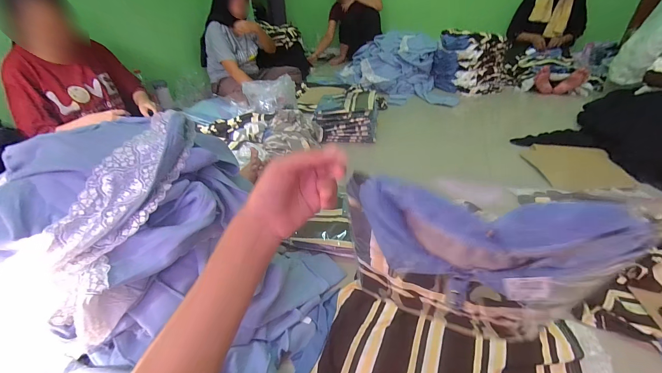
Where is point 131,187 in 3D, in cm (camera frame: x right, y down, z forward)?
(-32.6, 0.2, 46.9)

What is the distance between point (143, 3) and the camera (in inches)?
55.11

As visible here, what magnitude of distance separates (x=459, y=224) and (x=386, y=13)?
2.651 metres

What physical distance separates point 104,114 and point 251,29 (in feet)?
3.342

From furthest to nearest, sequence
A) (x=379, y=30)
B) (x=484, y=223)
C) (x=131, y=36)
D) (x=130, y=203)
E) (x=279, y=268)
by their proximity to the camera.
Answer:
(x=379, y=30) > (x=131, y=36) > (x=279, y=268) > (x=130, y=203) > (x=484, y=223)

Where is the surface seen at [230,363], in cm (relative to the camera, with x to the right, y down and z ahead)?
(-19.0, 33.4, 54.2)

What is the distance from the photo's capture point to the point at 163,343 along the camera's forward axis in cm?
21.9

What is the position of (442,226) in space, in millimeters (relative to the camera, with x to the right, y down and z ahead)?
(96, 35, 249)

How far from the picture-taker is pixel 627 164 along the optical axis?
1.159m

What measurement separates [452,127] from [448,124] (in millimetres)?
43

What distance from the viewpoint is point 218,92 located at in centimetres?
181.2

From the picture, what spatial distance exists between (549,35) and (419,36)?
953mm

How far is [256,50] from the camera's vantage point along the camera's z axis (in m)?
1.865

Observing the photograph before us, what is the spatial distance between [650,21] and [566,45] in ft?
2.497

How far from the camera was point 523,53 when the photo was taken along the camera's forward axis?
6.594 feet

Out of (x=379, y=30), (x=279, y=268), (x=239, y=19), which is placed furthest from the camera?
(x=379, y=30)

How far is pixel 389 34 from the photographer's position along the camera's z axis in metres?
2.034

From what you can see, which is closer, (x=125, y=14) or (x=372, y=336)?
(x=372, y=336)

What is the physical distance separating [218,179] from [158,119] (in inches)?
5.90

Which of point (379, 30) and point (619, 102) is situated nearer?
point (619, 102)

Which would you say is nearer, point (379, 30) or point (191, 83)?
point (191, 83)

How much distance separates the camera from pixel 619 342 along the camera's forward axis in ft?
1.949

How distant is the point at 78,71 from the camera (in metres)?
1.072
